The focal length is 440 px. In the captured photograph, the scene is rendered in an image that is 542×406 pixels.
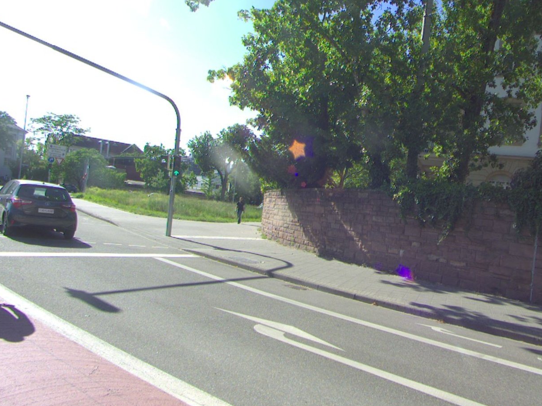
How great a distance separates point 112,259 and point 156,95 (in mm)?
8457

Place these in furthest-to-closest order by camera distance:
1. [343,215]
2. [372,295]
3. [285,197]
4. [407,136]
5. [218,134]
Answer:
[218,134] → [285,197] → [343,215] → [407,136] → [372,295]

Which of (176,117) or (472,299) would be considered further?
(176,117)

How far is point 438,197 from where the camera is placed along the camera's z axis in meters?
11.3

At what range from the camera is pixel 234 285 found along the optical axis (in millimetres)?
9151

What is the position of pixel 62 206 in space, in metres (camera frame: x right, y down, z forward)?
(-5.66, 0.12, 13.02)

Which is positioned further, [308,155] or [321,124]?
[321,124]

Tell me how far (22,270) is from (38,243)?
13.8 ft

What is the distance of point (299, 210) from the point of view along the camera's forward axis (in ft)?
58.4

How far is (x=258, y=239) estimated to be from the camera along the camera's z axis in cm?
2033

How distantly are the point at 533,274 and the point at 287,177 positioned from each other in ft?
33.1

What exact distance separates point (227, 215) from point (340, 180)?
13855mm

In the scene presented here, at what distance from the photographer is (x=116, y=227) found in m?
20.8

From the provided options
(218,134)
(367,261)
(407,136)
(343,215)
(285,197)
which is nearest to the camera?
(407,136)

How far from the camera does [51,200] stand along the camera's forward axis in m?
13.1

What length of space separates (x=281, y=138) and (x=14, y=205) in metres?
8.89

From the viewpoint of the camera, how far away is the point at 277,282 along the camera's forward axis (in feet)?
33.8

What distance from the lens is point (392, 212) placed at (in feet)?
41.9

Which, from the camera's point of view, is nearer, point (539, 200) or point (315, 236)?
point (539, 200)

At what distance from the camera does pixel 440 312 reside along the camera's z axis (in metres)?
7.93

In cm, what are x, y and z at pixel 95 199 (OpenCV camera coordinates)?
(-1515, -23, 4101)

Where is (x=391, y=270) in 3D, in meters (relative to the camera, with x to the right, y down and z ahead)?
(3.55, 1.92, 12.58)

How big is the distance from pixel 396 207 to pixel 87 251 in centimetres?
835
